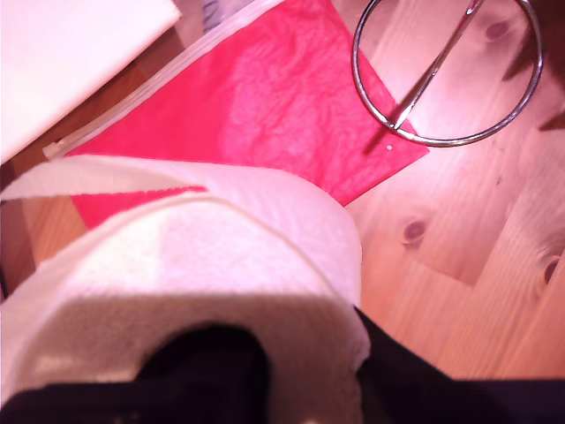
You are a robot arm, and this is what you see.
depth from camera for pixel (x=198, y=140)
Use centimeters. 31 centimeters
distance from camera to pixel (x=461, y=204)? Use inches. 12 inches
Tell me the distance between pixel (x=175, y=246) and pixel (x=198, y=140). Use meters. 0.23 meters
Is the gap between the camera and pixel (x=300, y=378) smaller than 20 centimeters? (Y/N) Y
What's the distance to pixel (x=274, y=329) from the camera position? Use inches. 4 inches
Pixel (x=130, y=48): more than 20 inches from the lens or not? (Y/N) N
